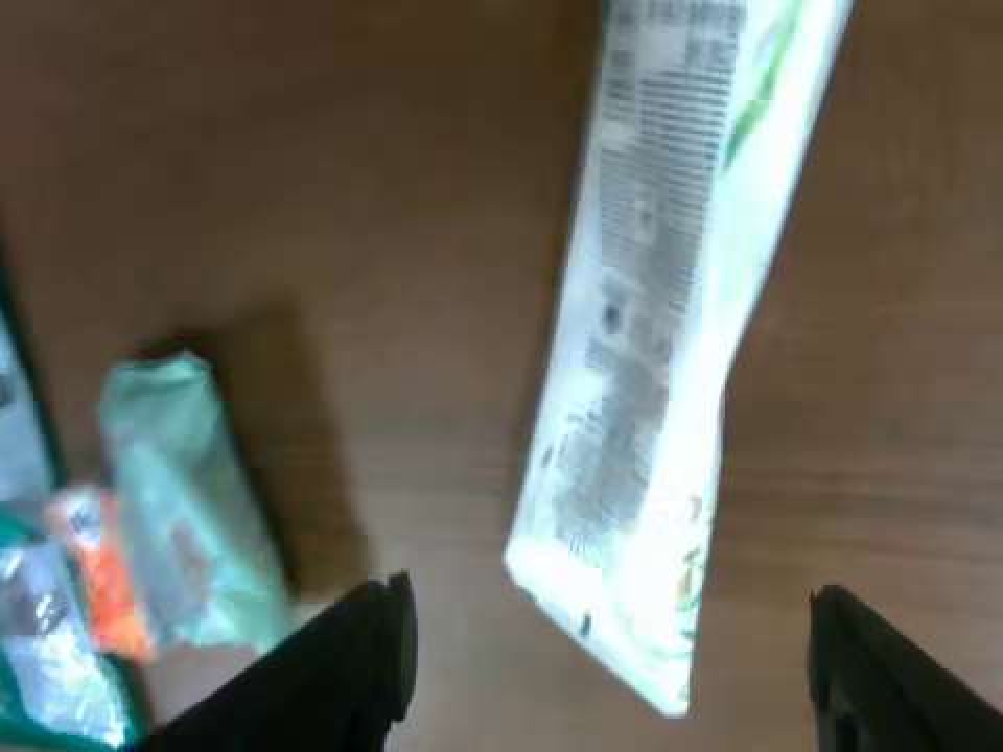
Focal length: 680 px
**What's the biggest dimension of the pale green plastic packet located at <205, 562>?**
The overall length of the pale green plastic packet located at <205, 562> works out to 11.2 cm.

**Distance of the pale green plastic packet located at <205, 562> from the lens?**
The pale green plastic packet located at <205, 562> has a depth from the camera of 24.6 cm.

